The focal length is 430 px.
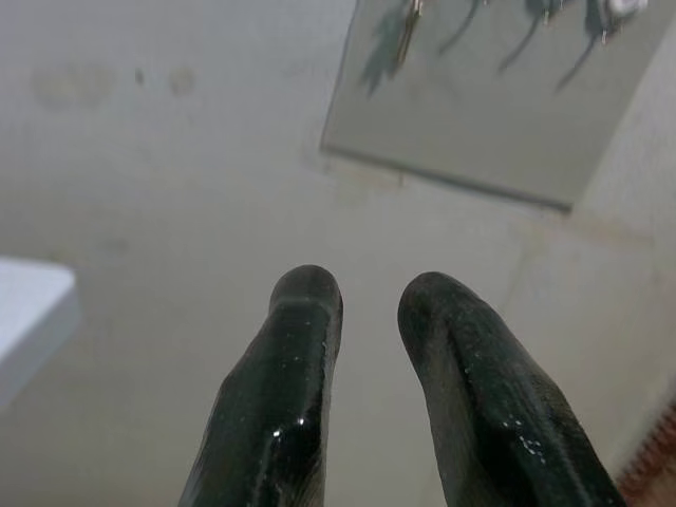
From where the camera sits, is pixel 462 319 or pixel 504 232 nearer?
pixel 462 319

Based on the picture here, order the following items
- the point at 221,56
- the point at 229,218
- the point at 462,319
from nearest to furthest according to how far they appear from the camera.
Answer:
the point at 462,319
the point at 221,56
the point at 229,218

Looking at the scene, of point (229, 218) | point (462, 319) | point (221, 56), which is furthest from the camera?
point (229, 218)

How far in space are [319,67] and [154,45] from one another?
0.487ft

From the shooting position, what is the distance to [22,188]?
0.419m

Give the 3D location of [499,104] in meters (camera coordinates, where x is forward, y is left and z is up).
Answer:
(0.435, -0.160, 0.151)

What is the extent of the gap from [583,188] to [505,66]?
0.173 metres

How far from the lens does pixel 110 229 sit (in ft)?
1.456

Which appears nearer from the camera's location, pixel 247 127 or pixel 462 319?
pixel 462 319

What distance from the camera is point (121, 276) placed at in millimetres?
464

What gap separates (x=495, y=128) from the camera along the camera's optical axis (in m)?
0.445

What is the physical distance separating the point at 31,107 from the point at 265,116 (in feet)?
0.697

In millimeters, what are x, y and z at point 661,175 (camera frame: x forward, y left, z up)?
(496, -371, 89)

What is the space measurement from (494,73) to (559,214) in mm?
183

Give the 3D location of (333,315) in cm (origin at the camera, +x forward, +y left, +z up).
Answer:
(8.2, 0.2, -1.2)

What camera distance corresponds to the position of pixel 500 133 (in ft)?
1.470

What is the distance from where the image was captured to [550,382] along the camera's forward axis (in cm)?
6.6

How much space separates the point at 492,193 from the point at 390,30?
0.664 feet

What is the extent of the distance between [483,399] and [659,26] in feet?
1.714

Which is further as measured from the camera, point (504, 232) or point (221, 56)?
point (504, 232)

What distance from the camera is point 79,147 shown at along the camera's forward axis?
411 millimetres

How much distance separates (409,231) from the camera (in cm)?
48.0

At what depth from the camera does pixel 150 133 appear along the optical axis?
41.3cm
